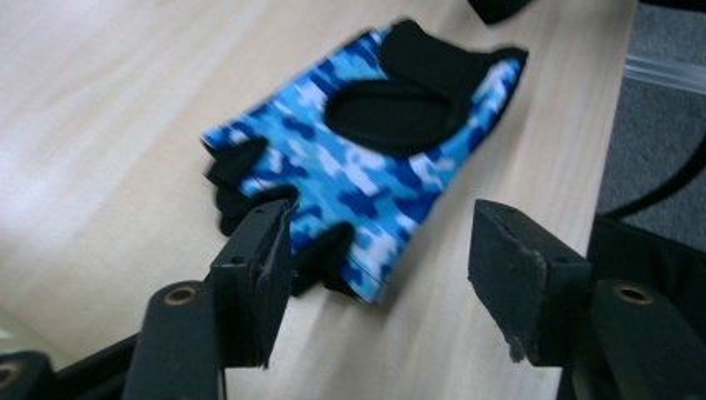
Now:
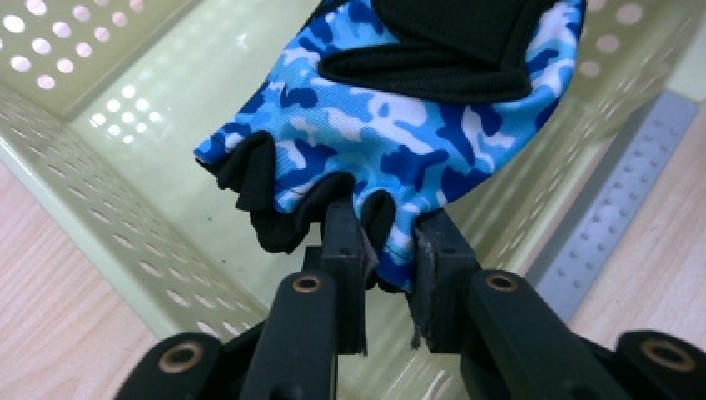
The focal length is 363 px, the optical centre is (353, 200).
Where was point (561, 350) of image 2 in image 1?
on the gripper
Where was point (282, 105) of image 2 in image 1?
moved
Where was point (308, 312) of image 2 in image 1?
on the gripper
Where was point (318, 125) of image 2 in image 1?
moved
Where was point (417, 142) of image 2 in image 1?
moved
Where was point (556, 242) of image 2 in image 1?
out of view
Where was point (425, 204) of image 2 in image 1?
moved
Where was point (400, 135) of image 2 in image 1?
moved
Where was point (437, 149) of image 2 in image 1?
moved
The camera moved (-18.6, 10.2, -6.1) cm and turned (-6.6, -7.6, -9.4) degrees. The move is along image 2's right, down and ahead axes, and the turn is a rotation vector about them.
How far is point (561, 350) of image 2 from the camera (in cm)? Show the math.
In image 1: it moves with the camera, so can't triangulate
Depth by eye ≈ 5.2 cm
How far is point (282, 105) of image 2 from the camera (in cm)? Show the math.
In image 1: it moved, so can't triangulate
Depth by eye ≈ 8.8 cm
